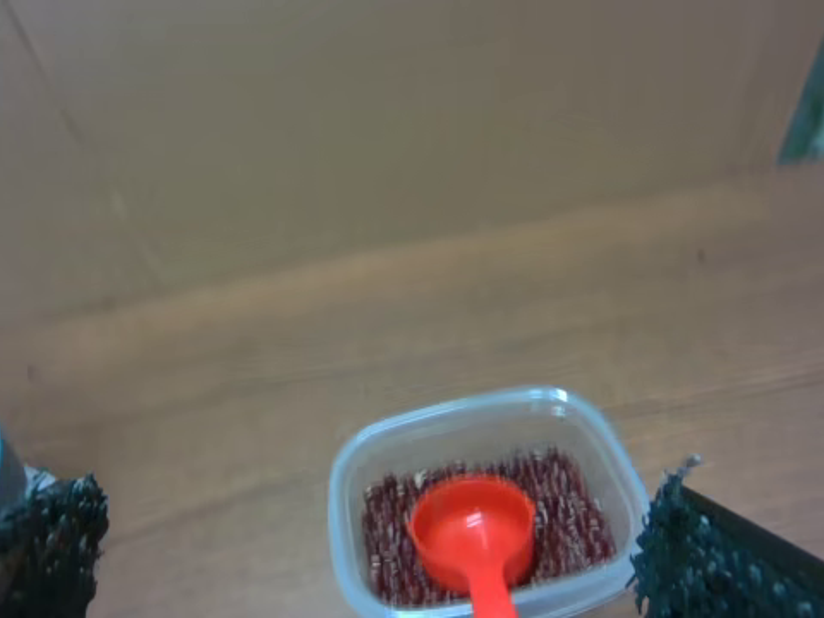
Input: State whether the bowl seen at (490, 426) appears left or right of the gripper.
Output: right
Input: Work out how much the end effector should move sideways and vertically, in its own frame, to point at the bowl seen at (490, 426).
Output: Move the gripper 64 millimeters right and 132 millimeters down.
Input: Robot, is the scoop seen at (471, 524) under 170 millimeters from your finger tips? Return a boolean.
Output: false
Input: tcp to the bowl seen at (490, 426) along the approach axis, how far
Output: 202 millimeters ahead.
